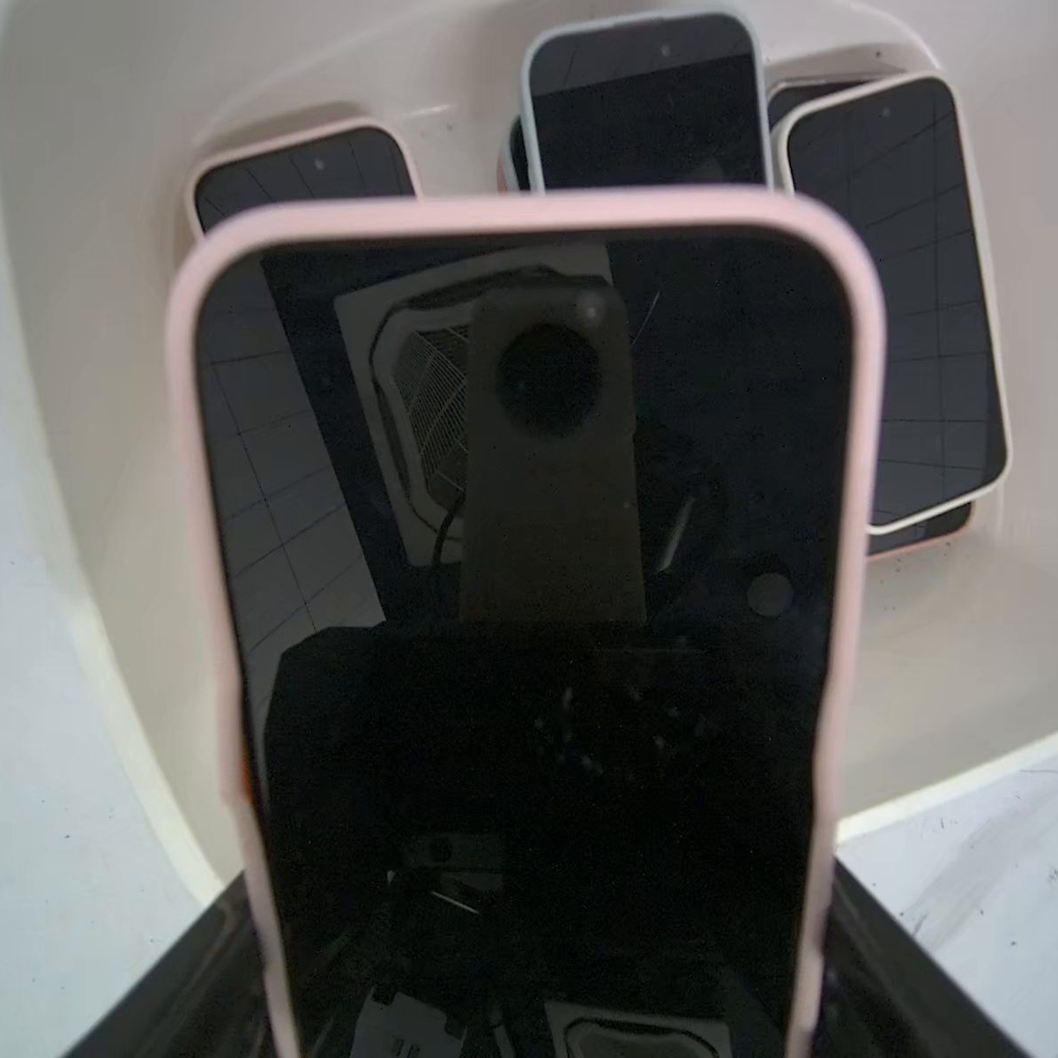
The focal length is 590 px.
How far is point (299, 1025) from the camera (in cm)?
7.8
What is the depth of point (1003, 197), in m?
0.242
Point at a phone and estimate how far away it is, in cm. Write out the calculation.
Location: (640, 90)
Edges: (522, 104), (762, 98)
Apparent size = √((762 - 522)² + (104 - 98)²) = 240 px
Physical size ≈ 7.6 cm
Depth = focal length · physical size / apparent size = 590 · 7.6 / 240 = 18.7 cm
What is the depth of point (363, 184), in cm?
18.1
